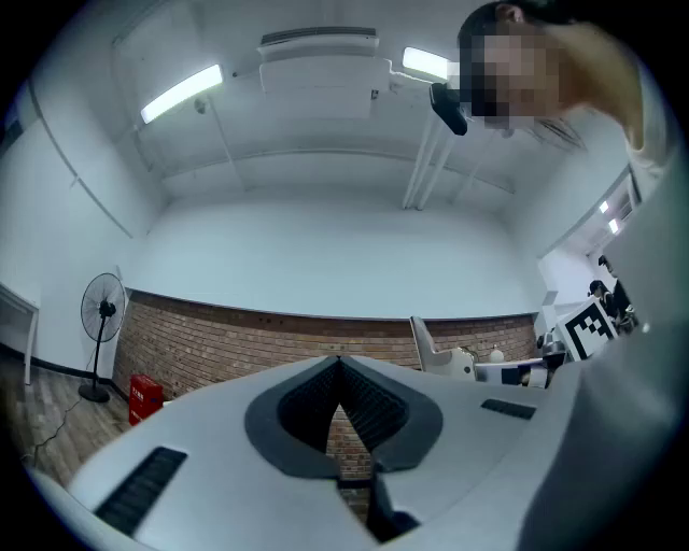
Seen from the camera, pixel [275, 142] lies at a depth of 1.67 metres.
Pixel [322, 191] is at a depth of 2.07 metres.
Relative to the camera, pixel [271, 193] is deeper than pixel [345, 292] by 0.63 metres.
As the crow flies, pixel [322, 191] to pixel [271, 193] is 0.73 metres.
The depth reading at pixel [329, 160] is 1.82 metres.
